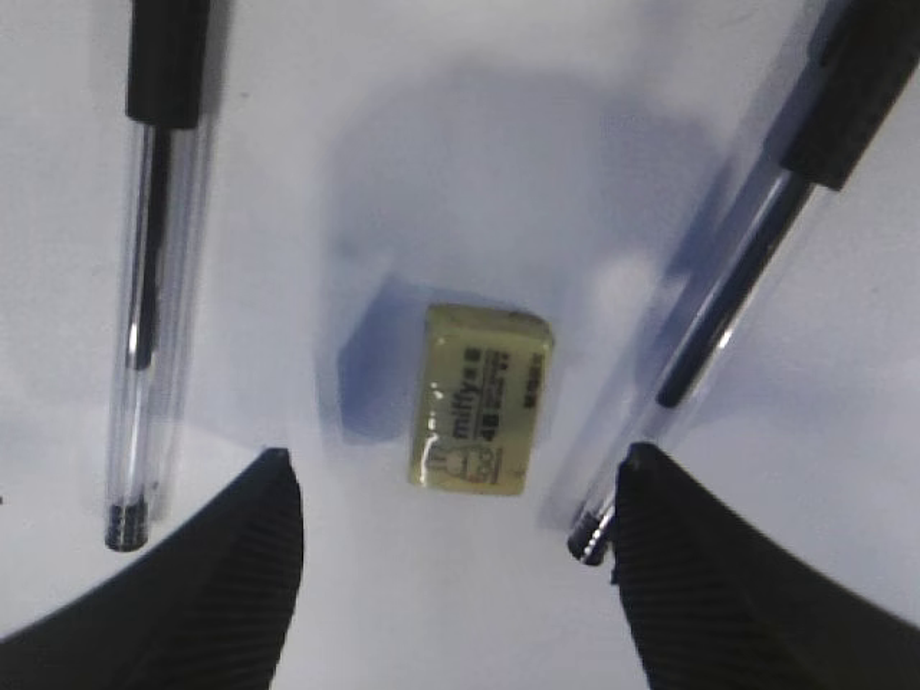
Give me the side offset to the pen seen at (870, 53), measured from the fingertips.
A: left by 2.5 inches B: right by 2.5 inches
B
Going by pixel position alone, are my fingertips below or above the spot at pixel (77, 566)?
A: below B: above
B
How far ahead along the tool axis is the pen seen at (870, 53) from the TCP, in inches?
0.5 inches
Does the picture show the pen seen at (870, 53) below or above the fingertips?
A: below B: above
B
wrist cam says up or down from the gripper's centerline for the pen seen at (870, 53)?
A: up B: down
A
